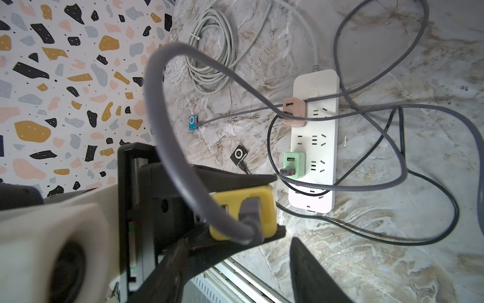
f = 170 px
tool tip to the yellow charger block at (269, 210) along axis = 0.010 metres
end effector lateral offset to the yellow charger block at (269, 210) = 0.017 metres to the right
